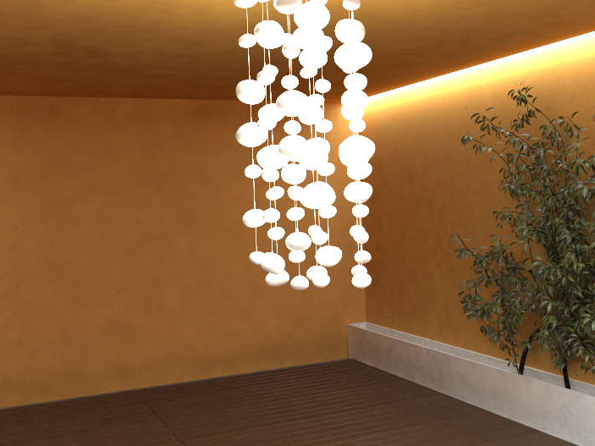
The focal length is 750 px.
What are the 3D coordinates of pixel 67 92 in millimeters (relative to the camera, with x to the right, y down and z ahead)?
(-2208, -1254, 7301)

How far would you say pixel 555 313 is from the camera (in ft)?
19.4

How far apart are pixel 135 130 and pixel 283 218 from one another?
189cm

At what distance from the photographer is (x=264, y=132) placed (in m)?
3.38

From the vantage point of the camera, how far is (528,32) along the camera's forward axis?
520 centimetres

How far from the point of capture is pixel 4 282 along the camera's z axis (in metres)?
7.37

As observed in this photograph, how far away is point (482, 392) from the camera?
6.46m

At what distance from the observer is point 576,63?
556 centimetres

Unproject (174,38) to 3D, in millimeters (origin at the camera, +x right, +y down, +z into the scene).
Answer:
(-823, -1241, 5063)

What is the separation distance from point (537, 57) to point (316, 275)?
358 centimetres

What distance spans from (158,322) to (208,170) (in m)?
1.69

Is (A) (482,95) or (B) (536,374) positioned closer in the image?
(B) (536,374)

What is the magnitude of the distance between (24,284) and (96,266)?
691 millimetres

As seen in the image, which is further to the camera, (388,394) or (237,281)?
(237,281)

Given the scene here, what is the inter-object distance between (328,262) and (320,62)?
910mm

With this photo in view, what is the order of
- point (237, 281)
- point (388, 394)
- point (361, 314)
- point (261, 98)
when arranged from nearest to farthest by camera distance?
point (261, 98) → point (388, 394) → point (237, 281) → point (361, 314)

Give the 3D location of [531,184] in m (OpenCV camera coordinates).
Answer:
(1.89, -0.31, 5.97)

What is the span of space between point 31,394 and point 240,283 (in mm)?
2354

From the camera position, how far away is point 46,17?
4.41m

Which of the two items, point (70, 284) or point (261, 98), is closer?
point (261, 98)

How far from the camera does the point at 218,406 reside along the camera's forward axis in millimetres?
6986

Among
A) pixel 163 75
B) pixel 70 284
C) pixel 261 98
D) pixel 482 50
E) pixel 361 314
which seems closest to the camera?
pixel 261 98

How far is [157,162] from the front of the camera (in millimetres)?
7928
